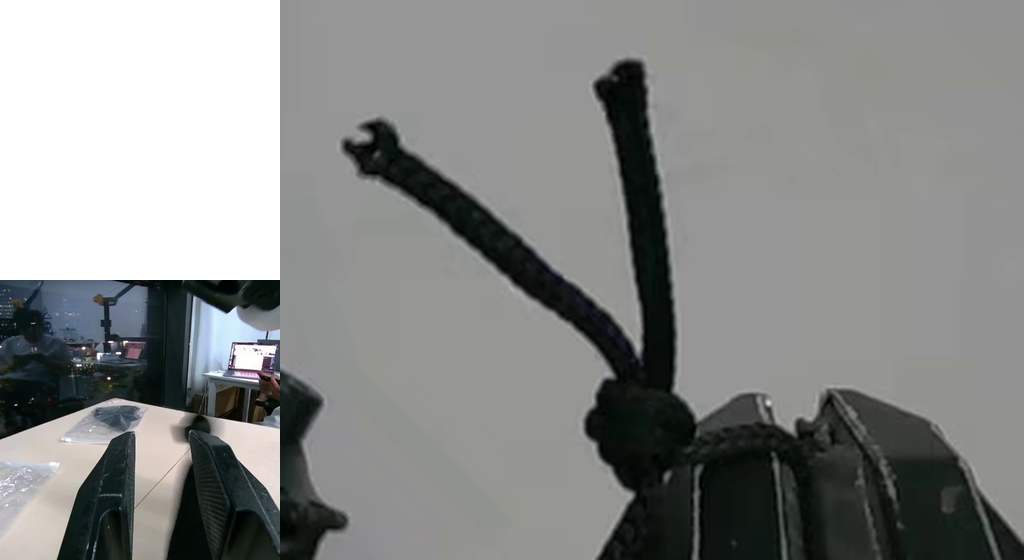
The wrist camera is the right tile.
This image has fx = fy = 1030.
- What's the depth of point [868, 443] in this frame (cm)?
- 8.0 centimeters
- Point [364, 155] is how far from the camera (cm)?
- 10.2 centimeters
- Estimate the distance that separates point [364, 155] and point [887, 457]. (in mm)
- 58 millimeters
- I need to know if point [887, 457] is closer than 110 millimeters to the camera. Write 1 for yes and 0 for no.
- 1
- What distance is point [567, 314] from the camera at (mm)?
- 100 millimeters
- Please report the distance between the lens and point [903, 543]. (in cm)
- 6.9 centimeters
